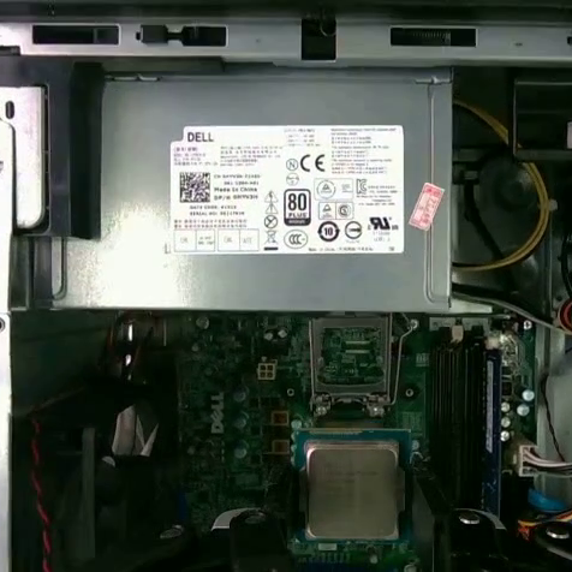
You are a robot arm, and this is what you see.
Which of the uncovered socket at pixel [350, 356] or the grey power supply at pixel [267, 194] survives longer if the picture is cropped downward from its top?
A: the grey power supply B: the uncovered socket
B

If the cpu at pixel [352, 488] were moved to exactly where the uncovered socket at pixel [350, 356] is, would it look smaller in the photo?
A: no B: yes
B

After exchanging the positions of the grey power supply at pixel [267, 194] and the uncovered socket at pixel [350, 356], would the camera see the uncovered socket at pixel [350, 356] as the more distant of the two?
A: yes B: no
B

